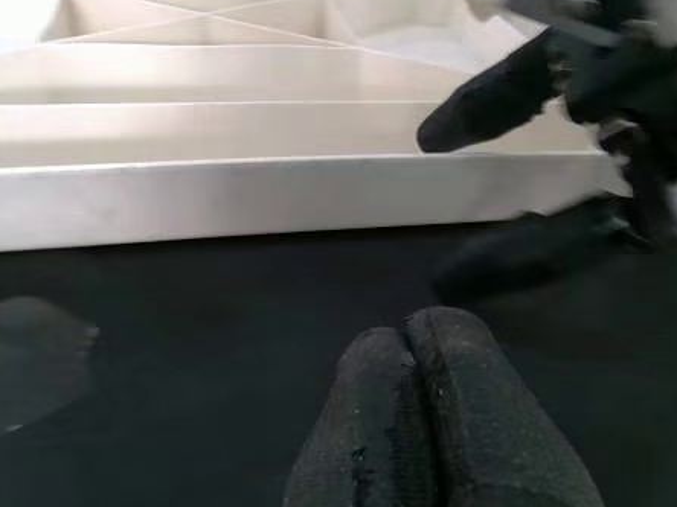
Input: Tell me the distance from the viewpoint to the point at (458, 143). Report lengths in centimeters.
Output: 26.6 centimeters
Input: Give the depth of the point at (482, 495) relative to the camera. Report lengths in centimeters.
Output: 5.9 centimeters
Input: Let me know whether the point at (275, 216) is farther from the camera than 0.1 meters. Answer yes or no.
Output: Yes
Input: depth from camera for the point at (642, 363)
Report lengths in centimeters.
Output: 22.8 centimeters
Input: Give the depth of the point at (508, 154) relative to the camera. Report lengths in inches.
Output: 9.8 inches
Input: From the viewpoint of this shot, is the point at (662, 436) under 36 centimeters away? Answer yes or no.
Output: Yes
